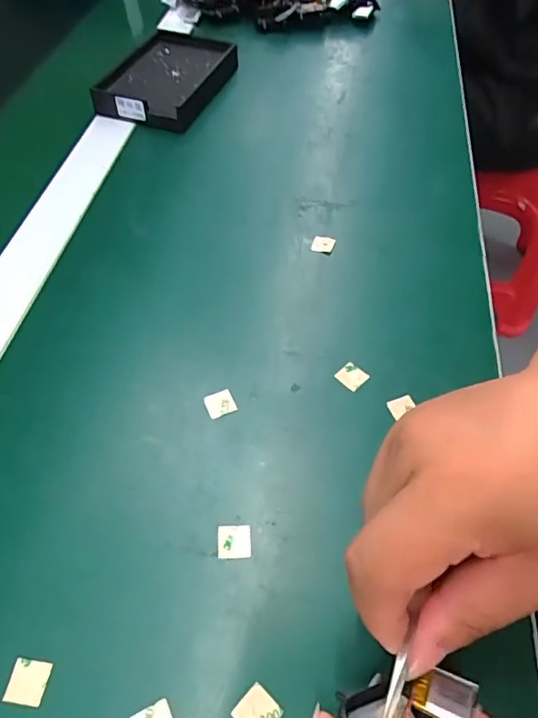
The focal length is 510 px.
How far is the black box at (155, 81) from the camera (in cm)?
49.7
